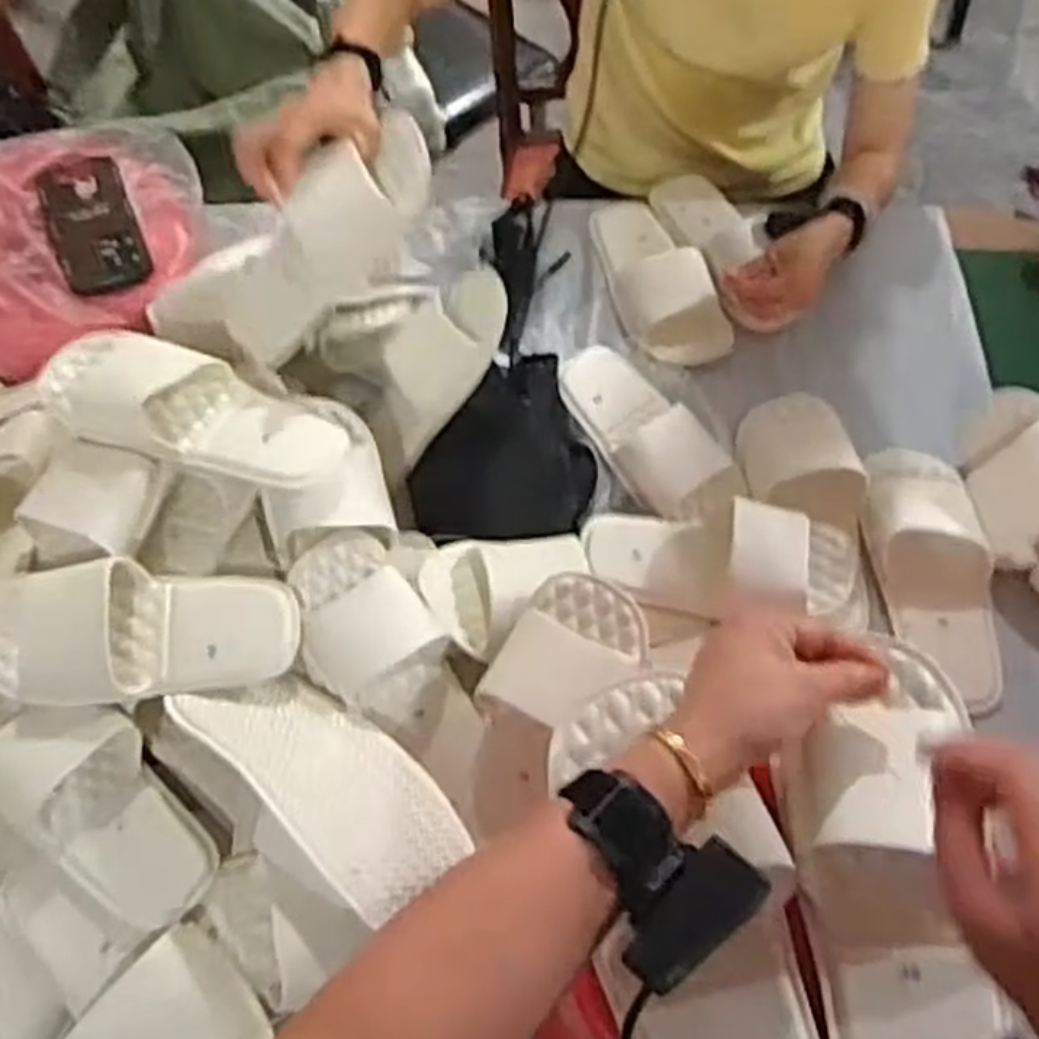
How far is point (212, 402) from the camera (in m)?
0.78
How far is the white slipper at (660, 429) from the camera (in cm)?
98.6
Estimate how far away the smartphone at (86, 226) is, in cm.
102.5
